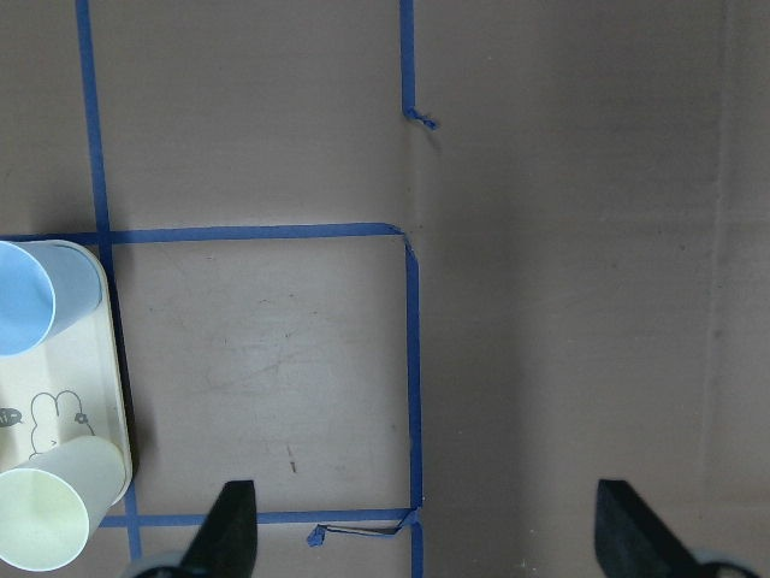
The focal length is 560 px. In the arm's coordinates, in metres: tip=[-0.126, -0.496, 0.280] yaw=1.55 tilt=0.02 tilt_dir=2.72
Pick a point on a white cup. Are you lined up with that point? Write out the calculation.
White cup: pixel (57, 496)
Going straight down, the gripper lands at: (403, 328)
Offset right in the picture ≈ -0.293 m
Offset up in the picture ≈ -0.136 m
Picture right, in the arm's axes = (cos(yaw), sin(yaw)) = (cos(1.55), sin(1.55)) = (0.021, 1.000)
Picture up, in the arm's axes = (-sin(yaw), cos(yaw)) = (-1.000, 0.021)
Move = offset right × picture right + offset up × picture up = -0.293 × (0.021, 1.000) + (-0.136) × (-1.000, 0.021) = (0.130, -0.296) m
Target = tip + move = (-0.126, -0.496) + (0.130, -0.296) = (0.004, -0.792) m
Distance to move = √(0.130² + (-0.296)²) = 0.323 m
Lined up (within 0.02 m)? 0.323 ≥ 0.02, so no
